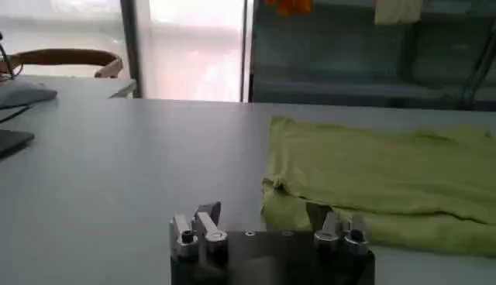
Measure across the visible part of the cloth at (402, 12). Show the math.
Real size ≈ 18.9 cm
Edge pixels: (376, 12), (420, 12)
Apparent size = 420 - 376 = 44 px
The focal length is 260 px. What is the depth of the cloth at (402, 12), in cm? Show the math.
Distance from the camera = focal length × real size / apparent size = 260 × 18.9 / 44 = 111.7 cm
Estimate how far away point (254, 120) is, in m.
0.493
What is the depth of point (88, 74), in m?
1.618
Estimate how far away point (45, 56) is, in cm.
148.6
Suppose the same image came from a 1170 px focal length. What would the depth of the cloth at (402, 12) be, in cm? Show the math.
Distance from the camera = focal length × real size / apparent size = 1170 × 18.9 / 44 = 502.6 cm
